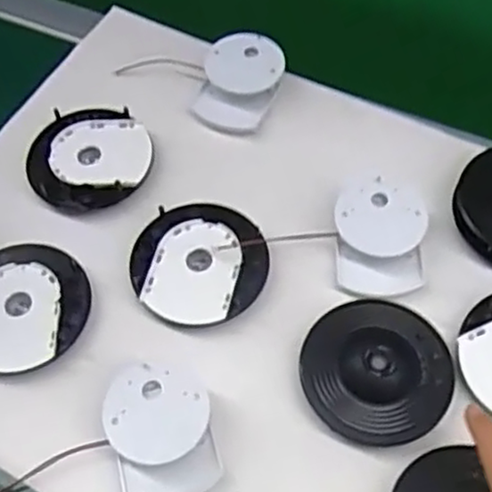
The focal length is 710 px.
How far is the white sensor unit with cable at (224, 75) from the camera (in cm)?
59.5
